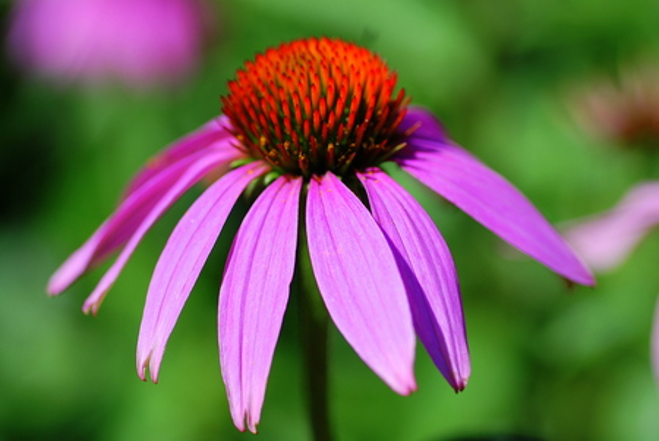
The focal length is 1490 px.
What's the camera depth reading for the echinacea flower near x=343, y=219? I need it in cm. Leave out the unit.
24.1
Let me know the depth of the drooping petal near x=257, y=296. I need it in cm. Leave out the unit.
23.5
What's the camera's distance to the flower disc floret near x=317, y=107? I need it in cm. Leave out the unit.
26.9
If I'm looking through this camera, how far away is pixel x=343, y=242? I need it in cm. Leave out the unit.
23.8
